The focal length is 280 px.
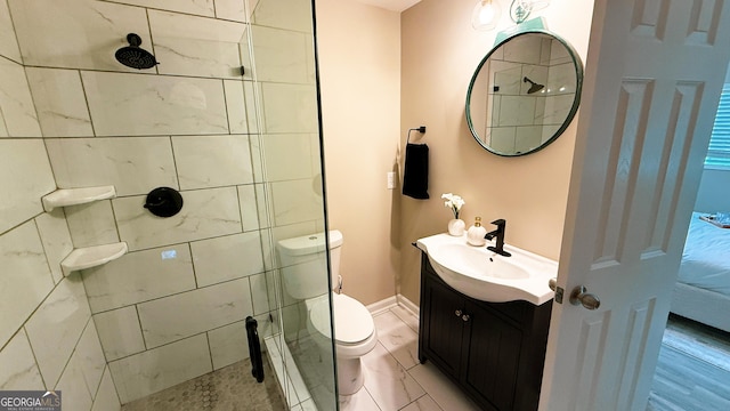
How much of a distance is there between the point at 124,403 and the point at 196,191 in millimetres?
1173

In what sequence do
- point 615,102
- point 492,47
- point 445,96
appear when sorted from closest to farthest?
1. point 615,102
2. point 492,47
3. point 445,96

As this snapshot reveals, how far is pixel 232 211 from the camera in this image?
158 centimetres

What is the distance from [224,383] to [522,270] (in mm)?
1739

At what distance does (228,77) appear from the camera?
144 centimetres

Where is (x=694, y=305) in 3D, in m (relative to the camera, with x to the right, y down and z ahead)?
(2.47, 0.75, 2.07)

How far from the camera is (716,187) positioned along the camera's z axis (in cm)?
338

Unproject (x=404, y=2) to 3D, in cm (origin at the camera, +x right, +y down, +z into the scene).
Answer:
(26, -136, 186)

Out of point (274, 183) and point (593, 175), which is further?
point (274, 183)

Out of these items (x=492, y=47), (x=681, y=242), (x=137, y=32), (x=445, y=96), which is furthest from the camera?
(x=445, y=96)

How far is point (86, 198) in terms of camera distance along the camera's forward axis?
113cm

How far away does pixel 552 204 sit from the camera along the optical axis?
1.33 meters

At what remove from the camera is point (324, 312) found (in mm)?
1075

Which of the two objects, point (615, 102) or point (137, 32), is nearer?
point (615, 102)

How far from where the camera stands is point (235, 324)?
169cm

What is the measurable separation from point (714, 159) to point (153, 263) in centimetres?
589

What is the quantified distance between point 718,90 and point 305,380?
1.99 meters

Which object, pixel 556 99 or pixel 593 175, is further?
pixel 556 99

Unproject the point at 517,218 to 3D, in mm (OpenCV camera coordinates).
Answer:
(826, 71, 1497)

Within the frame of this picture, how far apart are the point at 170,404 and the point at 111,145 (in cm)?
136

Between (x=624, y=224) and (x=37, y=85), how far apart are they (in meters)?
2.26

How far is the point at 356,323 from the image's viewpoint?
157 centimetres

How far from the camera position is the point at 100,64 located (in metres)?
1.20
